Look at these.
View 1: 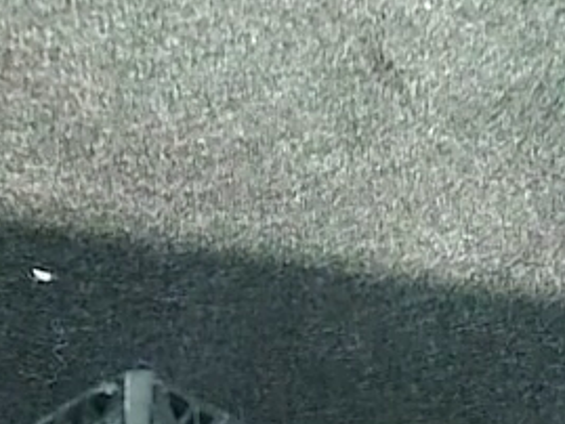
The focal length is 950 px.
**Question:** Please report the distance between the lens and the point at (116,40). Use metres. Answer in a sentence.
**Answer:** The depth is 0.178 m.

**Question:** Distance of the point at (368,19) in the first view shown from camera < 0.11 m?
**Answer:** no

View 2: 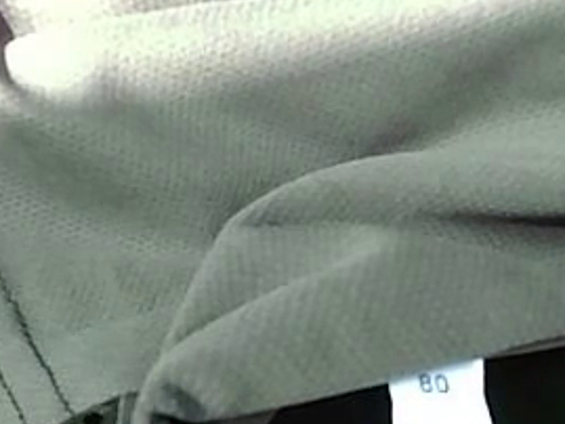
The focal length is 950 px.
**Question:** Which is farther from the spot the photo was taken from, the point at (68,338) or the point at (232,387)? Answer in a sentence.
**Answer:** The point at (68,338) lies farther out.

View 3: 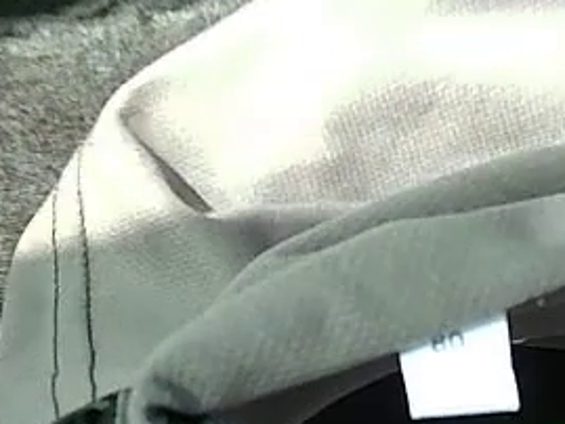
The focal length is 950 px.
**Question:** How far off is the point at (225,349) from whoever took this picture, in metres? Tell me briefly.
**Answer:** Around 0.135 m.

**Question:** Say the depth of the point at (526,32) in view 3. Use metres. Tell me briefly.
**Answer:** Maybe 0.194 m.

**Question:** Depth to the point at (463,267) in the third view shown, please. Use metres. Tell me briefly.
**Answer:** 0.150 m, roughly.

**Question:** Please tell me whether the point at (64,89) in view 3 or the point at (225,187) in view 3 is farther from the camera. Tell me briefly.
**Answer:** Farther: the point at (64,89) in view 3

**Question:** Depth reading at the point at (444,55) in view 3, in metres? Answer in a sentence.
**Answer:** It's 0.195 m away.

